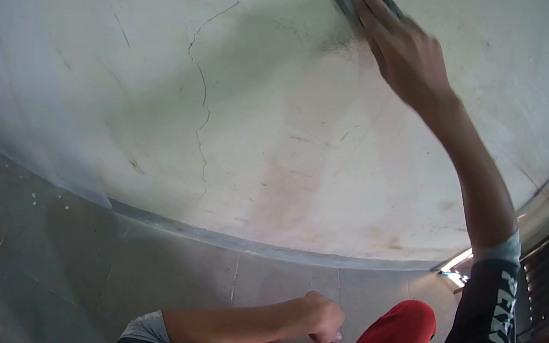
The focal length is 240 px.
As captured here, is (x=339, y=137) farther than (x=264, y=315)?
Yes

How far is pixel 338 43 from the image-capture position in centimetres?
28.4

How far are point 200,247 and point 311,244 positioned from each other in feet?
1.21

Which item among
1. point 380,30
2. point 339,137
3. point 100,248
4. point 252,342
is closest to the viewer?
point 380,30

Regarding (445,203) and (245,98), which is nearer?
(245,98)

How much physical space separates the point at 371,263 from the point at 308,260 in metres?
0.27

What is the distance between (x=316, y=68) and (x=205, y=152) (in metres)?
0.27

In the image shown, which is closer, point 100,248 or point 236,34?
point 236,34

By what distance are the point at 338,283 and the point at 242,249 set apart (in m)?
0.40

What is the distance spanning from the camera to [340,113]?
1.216 ft

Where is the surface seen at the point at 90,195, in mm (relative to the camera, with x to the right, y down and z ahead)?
(-611, 97, 627)

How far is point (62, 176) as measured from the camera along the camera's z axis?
0.56 meters

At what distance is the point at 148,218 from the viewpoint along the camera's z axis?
0.71m

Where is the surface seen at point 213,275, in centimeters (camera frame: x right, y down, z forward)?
(-18.9, 34.2, 71.2)

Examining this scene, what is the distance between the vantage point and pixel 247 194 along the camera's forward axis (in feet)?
1.81

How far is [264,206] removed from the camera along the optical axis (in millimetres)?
584

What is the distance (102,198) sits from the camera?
0.64 metres

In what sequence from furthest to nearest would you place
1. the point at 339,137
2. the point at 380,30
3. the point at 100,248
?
the point at 100,248 > the point at 339,137 > the point at 380,30

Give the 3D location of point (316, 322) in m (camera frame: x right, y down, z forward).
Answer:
(0.062, 0.209, 0.281)

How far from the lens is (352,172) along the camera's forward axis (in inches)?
18.72

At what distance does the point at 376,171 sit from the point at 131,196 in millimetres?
650

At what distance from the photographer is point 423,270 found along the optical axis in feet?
3.21

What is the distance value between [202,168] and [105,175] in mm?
320
